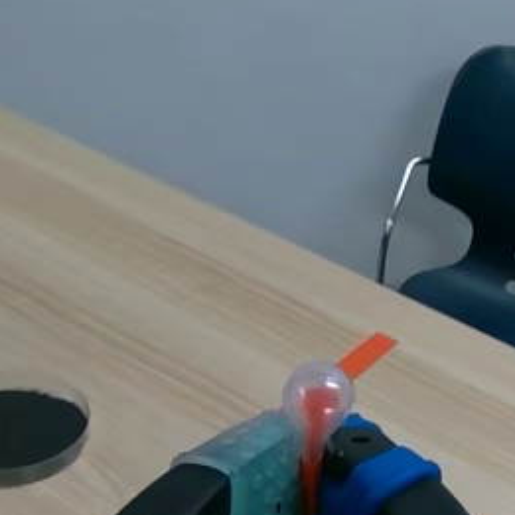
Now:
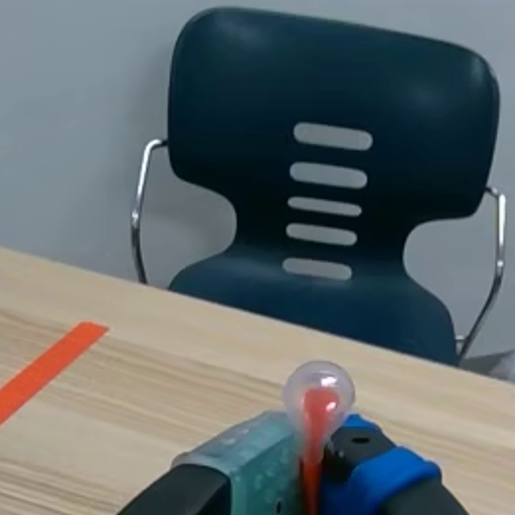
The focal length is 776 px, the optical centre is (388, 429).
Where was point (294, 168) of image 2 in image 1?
out of view
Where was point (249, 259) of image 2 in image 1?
[476, 275]
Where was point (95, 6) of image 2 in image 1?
[390, 31]
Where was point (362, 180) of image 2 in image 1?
out of view
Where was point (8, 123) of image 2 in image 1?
[293, 123]
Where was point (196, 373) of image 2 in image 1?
[467, 395]
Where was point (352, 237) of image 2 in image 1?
out of view
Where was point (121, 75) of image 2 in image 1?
[398, 94]
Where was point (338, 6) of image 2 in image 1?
out of view
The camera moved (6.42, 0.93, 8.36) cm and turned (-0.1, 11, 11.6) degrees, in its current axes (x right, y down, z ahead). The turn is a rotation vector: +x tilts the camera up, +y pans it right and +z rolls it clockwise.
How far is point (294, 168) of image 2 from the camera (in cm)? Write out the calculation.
In image 1: out of view, so can't triangulate
Depth ≈ 115.0 cm
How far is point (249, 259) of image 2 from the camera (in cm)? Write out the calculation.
In image 1: (476, 275)
Lens distortion: small
Without the rotation = (476, 275) rotated by (0.1, -11, -11.6) degrees = (295, 274)
Disparity in x = 295 − 249 = 46 px
Pixels from centre = 295 − 388 = -93 px
Depth = (focal length × move right − pixels from centre × move ahead) ÷ disparity = (776 × 6.42 − (-93) × 8.36) ÷ 46 = (4981.92 − (-777.48)) ÷ 46 = 5759.4 ÷ 46 = 125.2 cm
